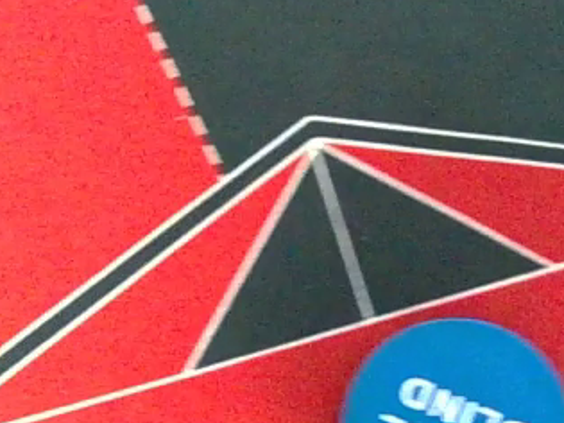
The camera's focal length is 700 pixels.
How far off is pixel [530, 115] from pixel [307, 309] in metres? Reply in plain English.
My estimate is 0.069 metres.
Let me check the distance from pixel [242, 248] to pixel [321, 151]. In metres, please. Reply in plain English.
Approximately 0.029 metres.
Is it more than 0.3 metres from the camera to pixel [530, 115]?
no
What's the z-distance of pixel [307, 309] from the camera in metres? Reply in plain English.
Looks like 0.152 metres.
